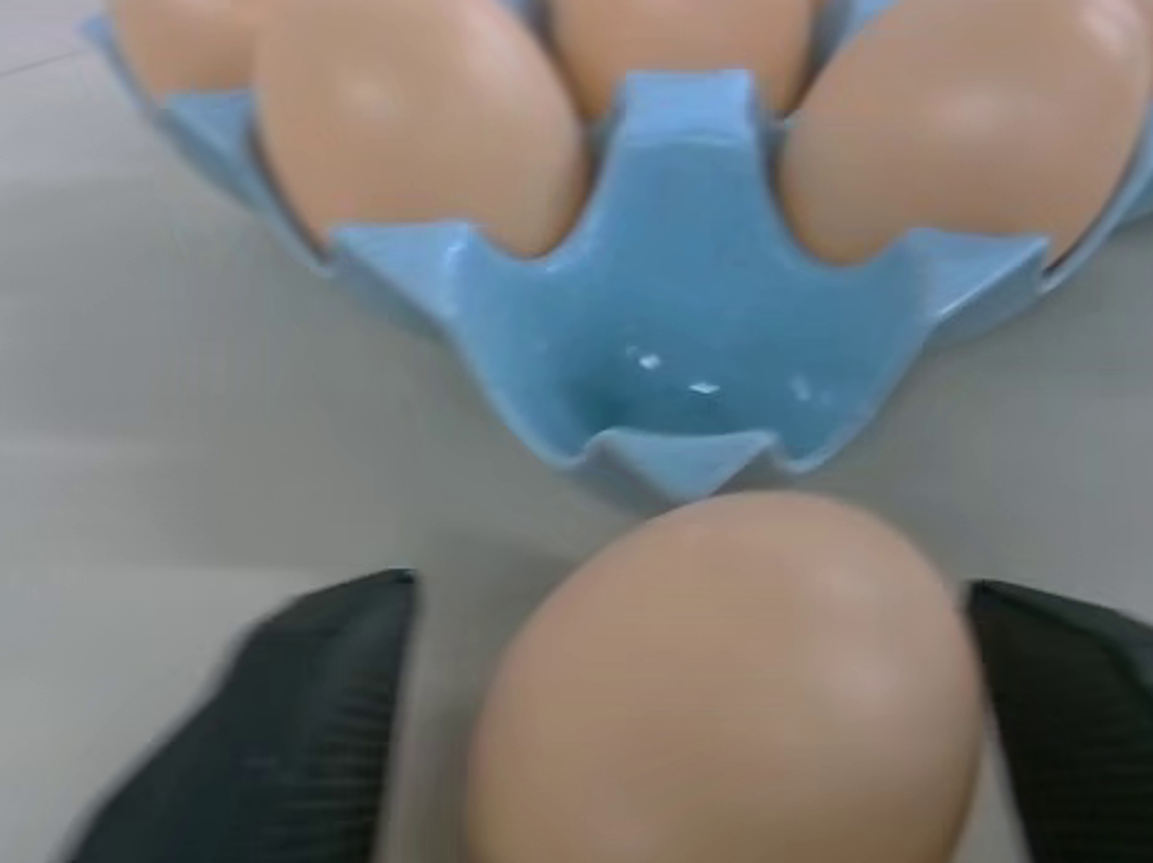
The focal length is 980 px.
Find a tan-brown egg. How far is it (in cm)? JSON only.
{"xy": [414, 105], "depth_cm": 11.7}
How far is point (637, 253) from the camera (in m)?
0.130
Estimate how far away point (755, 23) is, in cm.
13.2
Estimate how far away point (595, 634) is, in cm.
7.9
